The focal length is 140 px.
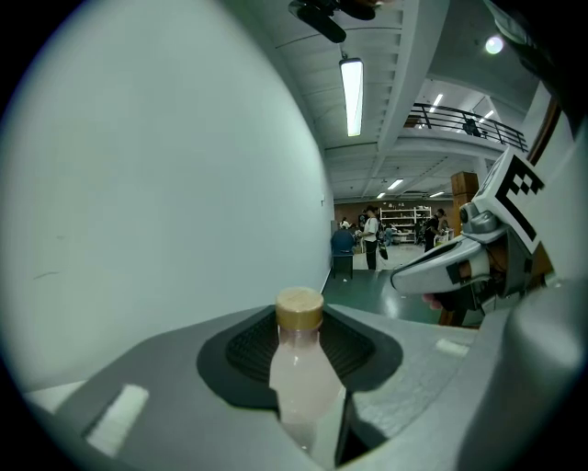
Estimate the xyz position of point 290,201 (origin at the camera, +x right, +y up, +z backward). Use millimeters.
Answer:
(-32, 216, -860)

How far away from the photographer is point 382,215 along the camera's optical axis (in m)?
4.027

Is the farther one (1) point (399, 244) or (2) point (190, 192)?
(1) point (399, 244)

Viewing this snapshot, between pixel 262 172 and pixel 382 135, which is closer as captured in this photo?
pixel 262 172

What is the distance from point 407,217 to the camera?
12.543 feet

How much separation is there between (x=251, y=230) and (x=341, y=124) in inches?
87.31

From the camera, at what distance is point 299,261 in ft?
3.133

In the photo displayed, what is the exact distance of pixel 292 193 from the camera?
89.1 centimetres

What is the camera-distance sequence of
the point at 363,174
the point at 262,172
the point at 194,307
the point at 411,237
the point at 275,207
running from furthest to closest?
1. the point at 411,237
2. the point at 363,174
3. the point at 275,207
4. the point at 262,172
5. the point at 194,307

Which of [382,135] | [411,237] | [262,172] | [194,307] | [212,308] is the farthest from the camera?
[411,237]

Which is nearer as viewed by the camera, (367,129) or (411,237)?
(367,129)

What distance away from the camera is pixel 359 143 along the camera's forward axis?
7.143 feet

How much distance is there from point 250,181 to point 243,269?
12.79 inches

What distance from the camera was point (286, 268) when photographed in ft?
2.496

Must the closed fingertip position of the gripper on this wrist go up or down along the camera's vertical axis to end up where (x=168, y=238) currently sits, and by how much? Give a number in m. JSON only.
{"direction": "up", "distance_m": 0.048}

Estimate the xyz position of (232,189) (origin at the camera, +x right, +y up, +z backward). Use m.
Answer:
(-0.202, 0.152, -0.412)

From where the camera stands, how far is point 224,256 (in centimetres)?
37.5

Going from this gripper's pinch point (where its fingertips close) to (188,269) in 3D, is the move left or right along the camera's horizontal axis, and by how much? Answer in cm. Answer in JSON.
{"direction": "left", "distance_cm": 25.4}

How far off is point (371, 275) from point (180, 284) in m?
2.471

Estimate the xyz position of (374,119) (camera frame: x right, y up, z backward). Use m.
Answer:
(1.144, 1.711, -1.511)

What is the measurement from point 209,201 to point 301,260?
0.785 meters

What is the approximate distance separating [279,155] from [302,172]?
421 mm

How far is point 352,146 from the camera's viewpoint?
7.365 ft

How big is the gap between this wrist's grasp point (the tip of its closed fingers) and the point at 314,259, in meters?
1.281

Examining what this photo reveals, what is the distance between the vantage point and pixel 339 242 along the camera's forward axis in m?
2.313

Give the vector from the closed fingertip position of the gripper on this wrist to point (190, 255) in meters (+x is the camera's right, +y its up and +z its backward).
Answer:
(-0.252, 0.009, -0.167)

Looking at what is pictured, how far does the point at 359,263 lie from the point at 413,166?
9.608 ft
